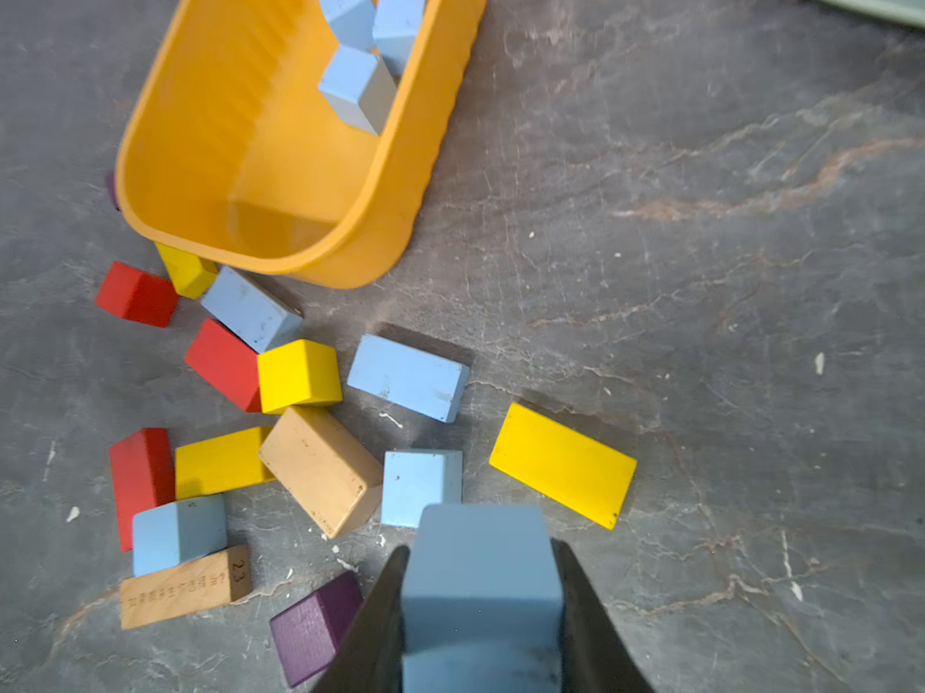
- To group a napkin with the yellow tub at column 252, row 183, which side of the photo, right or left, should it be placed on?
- left
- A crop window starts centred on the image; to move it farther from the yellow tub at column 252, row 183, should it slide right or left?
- right
